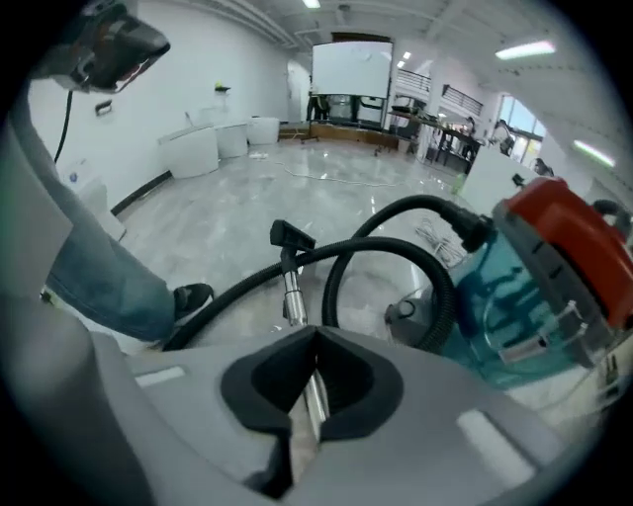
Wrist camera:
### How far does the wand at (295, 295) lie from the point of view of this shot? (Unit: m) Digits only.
0.247

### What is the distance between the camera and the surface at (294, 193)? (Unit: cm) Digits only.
83.0

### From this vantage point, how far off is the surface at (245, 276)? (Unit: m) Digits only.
0.431

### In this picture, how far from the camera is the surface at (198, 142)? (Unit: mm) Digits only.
975

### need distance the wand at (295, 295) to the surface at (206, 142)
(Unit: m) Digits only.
1.691

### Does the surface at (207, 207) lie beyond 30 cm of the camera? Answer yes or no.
Yes.

